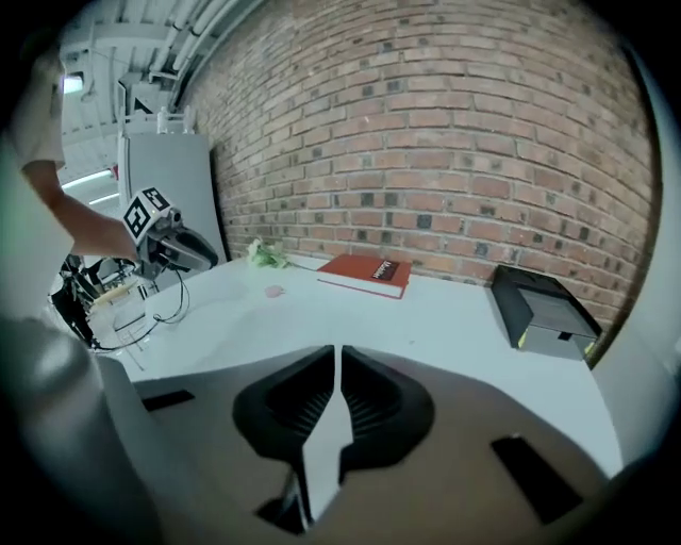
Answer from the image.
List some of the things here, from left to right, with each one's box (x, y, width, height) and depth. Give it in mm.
- green plant: [248, 237, 42, 31], 573 mm
- pink object: [265, 285, 20, 13], 433 mm
- red book: [317, 254, 94, 45], 415 mm

